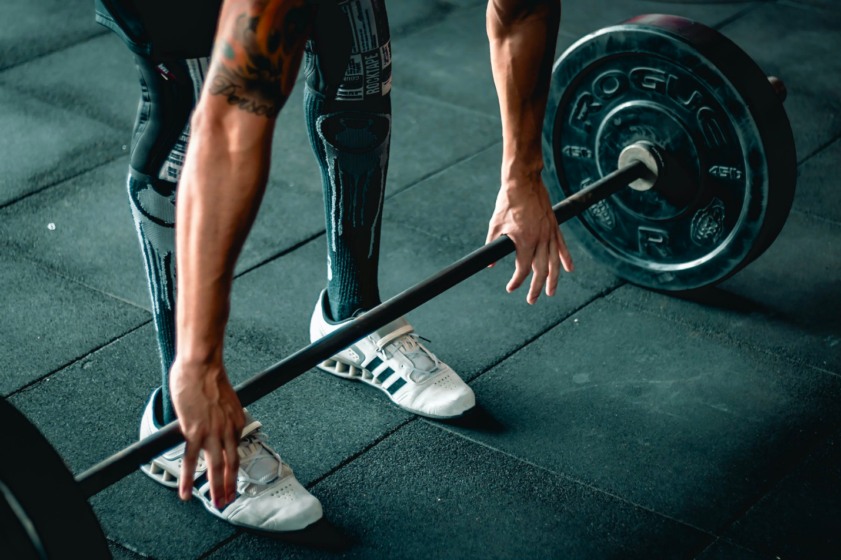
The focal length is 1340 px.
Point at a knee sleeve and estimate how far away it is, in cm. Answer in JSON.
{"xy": [164, 115], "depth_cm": 179.1}
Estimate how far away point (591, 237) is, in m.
2.51
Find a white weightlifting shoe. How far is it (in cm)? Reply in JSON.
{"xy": [253, 483], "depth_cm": 194.1}
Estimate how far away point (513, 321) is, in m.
2.41
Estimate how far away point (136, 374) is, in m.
2.26
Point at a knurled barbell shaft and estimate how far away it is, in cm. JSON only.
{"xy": [353, 333], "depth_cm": 184.1}
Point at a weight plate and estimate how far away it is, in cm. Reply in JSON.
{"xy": [696, 138], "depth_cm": 228.3}
